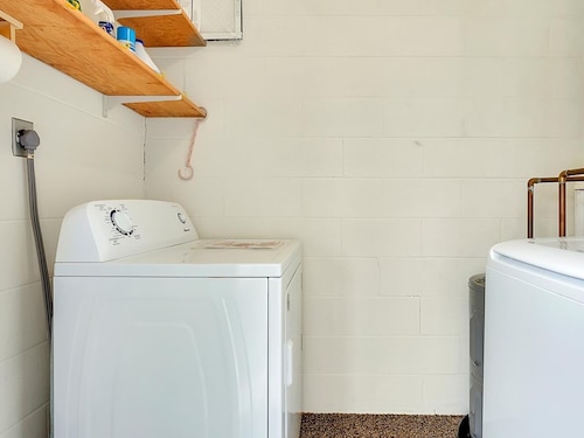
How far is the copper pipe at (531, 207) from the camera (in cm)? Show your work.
Edges: (555, 176), (527, 238)
Physical size ~ 28.9 cm
Size in the image = sqrt((555 - 527)**2 + (238 - 176)**2) = 68 px
Focal length ~ 370 px
Depth = focal length * physical size / size in the image = 370 * 28.9 / 68 = 157.2 cm
